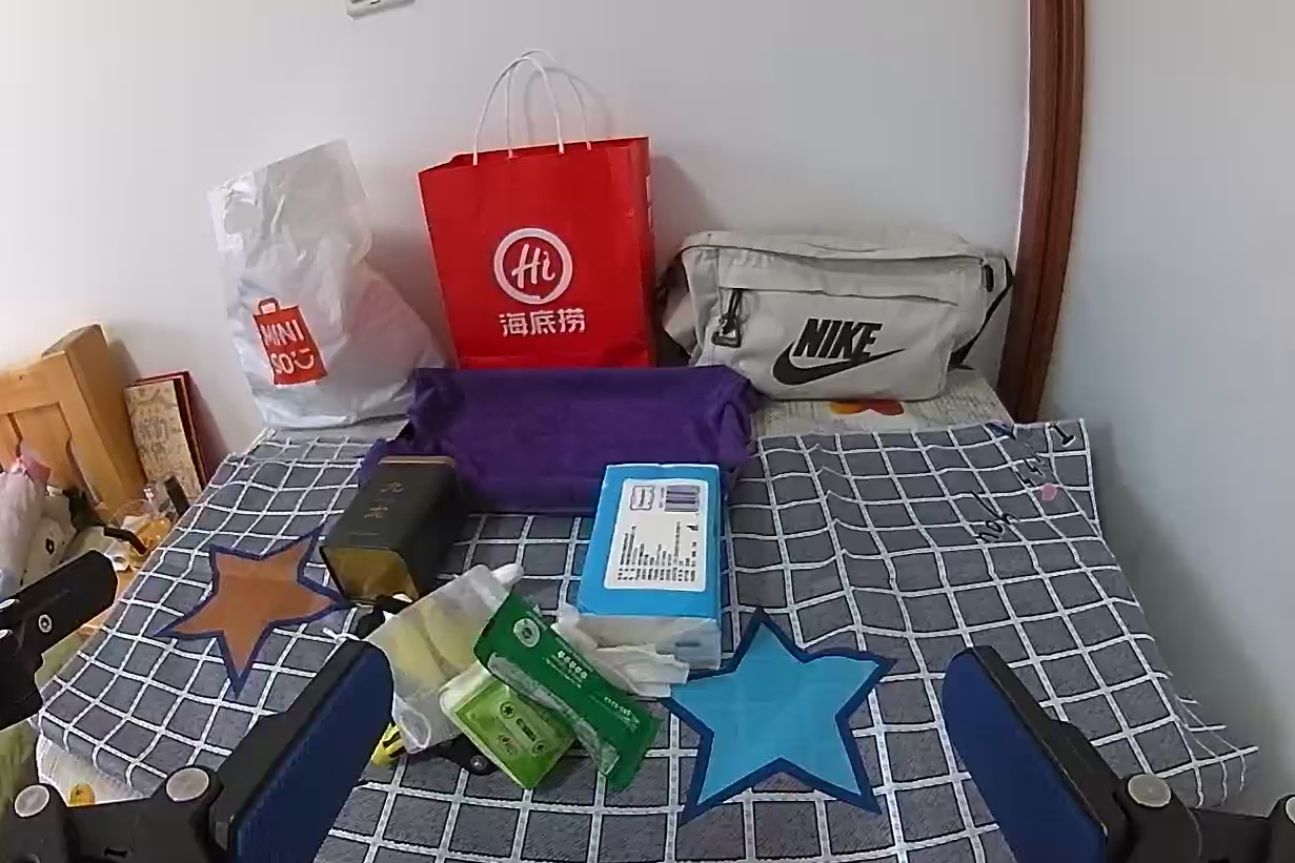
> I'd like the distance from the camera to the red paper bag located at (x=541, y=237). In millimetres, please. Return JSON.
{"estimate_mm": 627}
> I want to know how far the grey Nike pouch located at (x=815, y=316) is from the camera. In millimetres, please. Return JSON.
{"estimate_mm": 646}
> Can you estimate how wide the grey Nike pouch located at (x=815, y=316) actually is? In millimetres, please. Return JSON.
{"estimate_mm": 174}
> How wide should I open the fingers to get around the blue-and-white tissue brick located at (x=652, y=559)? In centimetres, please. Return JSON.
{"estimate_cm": 8.9}
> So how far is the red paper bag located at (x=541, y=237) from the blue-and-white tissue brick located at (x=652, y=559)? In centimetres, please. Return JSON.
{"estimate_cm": 37.9}
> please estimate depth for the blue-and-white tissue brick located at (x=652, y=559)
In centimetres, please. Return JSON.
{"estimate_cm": 42.1}
